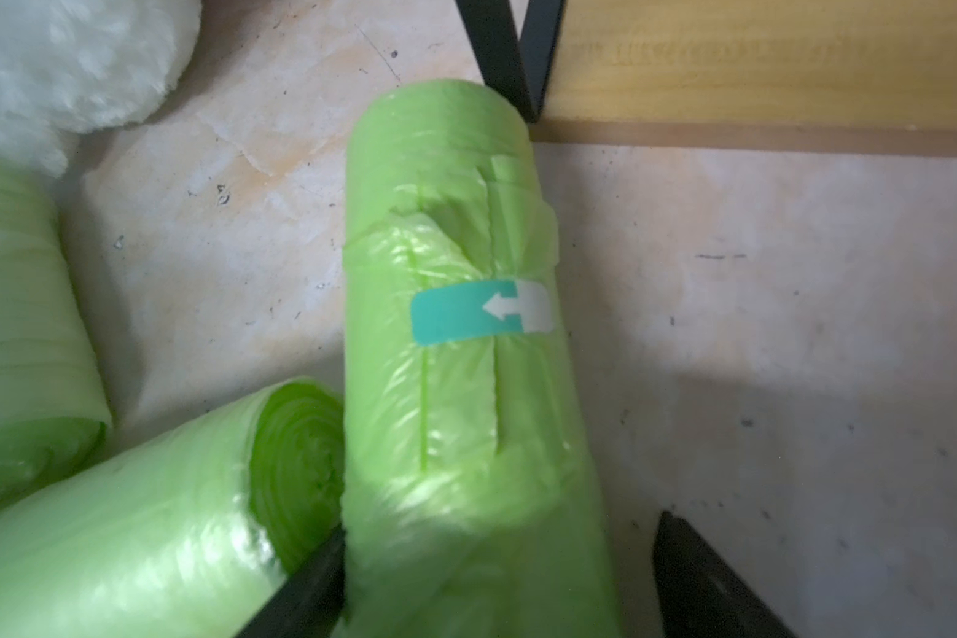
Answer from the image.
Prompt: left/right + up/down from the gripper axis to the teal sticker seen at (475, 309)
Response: Move the gripper 0.4 in left and 2.1 in up.

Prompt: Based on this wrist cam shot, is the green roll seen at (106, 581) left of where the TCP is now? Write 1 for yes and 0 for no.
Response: 1

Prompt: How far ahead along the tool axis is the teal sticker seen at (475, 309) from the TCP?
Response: Something like 0.3 in.

